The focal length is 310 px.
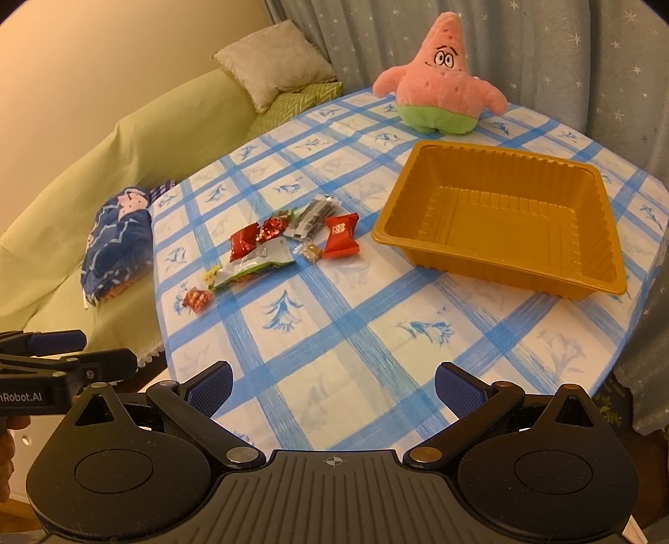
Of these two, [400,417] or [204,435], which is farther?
[400,417]

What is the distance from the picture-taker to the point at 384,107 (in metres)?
0.652

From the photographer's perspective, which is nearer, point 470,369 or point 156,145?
point 470,369

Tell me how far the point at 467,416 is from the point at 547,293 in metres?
0.299

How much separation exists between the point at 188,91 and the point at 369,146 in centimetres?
115.7

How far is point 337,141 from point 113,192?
3.993 ft

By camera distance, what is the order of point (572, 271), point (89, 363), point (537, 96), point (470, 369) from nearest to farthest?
point (89, 363), point (470, 369), point (572, 271), point (537, 96)

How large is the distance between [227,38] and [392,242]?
1675mm

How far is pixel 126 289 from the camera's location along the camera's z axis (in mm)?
1026

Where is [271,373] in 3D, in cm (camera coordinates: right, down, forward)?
(-6.6, 8.8, 31.9)

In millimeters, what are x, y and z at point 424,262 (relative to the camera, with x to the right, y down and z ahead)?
(102, -31, 341)

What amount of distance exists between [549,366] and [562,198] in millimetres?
248

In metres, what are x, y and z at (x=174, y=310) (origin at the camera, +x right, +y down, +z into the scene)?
(-0.230, 0.030, 0.411)

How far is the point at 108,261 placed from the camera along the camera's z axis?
0.925 meters

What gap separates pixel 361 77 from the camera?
1.144 m

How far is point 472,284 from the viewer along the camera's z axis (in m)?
0.324

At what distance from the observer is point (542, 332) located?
0.269m

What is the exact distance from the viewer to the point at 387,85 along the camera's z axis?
49.4 centimetres

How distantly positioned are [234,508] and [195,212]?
1.990 ft

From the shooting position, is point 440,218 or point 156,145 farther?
point 156,145

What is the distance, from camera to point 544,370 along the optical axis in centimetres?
24.6

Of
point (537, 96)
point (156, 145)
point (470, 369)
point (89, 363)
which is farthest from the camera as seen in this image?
point (156, 145)

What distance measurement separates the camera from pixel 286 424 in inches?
11.02
